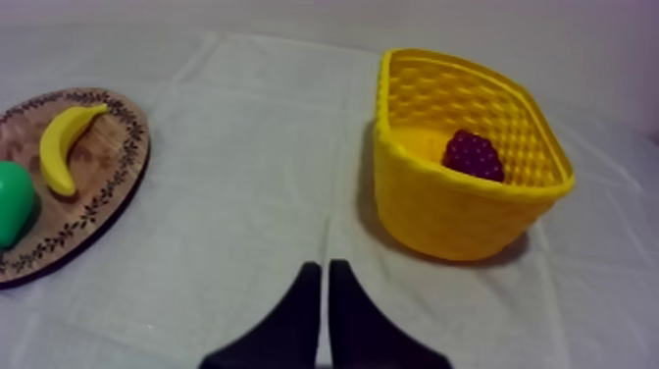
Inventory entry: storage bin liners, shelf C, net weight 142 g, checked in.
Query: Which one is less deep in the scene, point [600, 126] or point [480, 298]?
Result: Point [480, 298].
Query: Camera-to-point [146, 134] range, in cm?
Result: Around 38.2 centimeters.
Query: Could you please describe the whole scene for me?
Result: A yellow basket holding a dark purple, bumpy object like a bunch of grapes or a berry stands on a pale cloth. To the left, a round brown plate with a dark leafy border holds a yellow banana and a smooth green object that is partly out of view. Dark gripper fingers reach in from the bottom edge.
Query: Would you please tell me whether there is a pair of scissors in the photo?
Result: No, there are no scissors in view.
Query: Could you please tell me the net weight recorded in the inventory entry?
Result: The recorded net weight is 142 g.
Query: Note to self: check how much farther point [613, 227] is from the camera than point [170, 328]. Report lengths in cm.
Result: Around 14.4 centimeters.
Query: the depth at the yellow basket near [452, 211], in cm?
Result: Around 28.2 centimeters.
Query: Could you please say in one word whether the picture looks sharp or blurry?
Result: Blurry
